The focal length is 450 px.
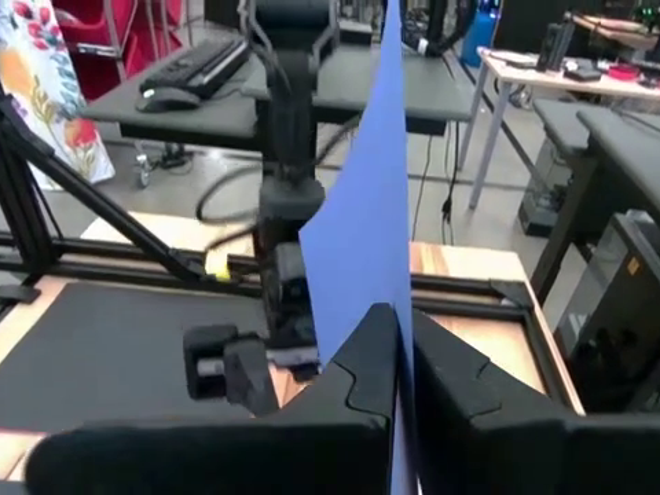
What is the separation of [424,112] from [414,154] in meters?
2.174

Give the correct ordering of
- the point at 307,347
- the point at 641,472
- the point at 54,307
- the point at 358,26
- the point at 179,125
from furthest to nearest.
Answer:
1. the point at 358,26
2. the point at 179,125
3. the point at 54,307
4. the point at 307,347
5. the point at 641,472

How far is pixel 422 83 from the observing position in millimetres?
1000

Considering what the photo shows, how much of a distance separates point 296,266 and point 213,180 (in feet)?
7.548

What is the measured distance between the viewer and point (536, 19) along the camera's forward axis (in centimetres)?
356.7

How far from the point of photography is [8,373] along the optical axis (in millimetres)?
543

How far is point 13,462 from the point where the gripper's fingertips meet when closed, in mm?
524

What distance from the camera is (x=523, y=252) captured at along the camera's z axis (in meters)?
2.182

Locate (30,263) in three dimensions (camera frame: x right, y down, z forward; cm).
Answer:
(-43.2, 2.3, 66.9)

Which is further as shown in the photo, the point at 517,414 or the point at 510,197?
the point at 510,197

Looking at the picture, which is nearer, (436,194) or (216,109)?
(216,109)

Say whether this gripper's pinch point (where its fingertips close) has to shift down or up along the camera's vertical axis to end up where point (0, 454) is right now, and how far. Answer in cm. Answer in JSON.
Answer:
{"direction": "down", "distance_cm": 19.0}

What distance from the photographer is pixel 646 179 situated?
2.207ft

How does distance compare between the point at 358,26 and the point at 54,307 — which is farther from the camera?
the point at 358,26

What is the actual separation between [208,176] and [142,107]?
5.453 feet

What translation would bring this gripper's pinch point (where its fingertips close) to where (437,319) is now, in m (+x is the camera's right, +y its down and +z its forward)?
(0.144, 0.088, 0.545)

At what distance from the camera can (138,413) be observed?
512mm

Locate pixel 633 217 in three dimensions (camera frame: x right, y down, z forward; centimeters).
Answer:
(84.8, -8.3, 118.9)

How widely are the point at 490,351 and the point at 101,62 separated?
228.4 centimetres

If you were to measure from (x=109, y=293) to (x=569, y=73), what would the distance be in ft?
7.573

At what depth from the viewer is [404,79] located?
3.351 ft

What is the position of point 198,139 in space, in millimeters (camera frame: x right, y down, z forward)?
(-263, -218, 918)

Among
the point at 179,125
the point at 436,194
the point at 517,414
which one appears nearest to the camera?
the point at 517,414

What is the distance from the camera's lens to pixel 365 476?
3.5 cm

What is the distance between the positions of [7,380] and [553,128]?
3.799 ft

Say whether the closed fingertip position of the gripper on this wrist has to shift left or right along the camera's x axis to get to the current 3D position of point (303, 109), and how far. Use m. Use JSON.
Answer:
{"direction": "left", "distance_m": 0.042}

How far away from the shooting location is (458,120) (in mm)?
866
